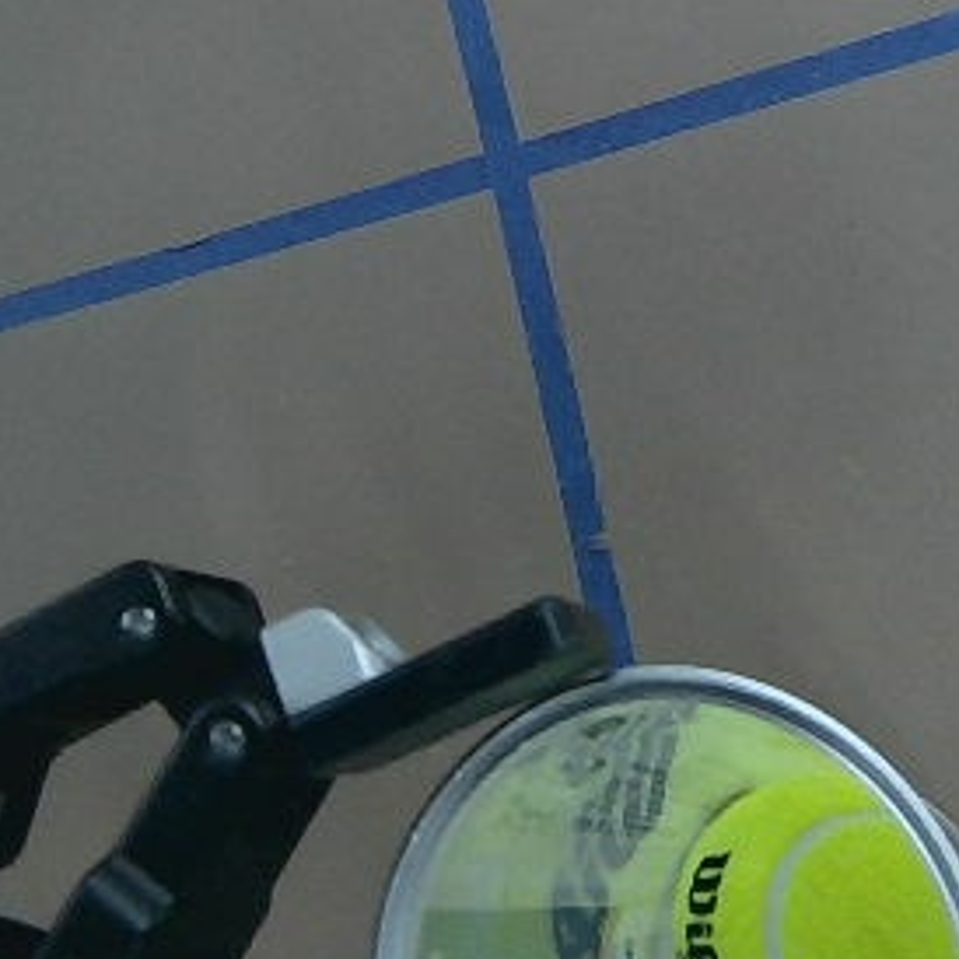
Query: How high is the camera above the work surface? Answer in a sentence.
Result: The camera is at 41.4 cm.
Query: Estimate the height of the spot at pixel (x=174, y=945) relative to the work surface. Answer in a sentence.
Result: It's 19.0 cm up.
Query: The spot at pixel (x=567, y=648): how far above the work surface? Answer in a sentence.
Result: It's 16.7 cm up.
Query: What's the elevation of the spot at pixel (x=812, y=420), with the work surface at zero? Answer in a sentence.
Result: Its height is 0.0 cm.
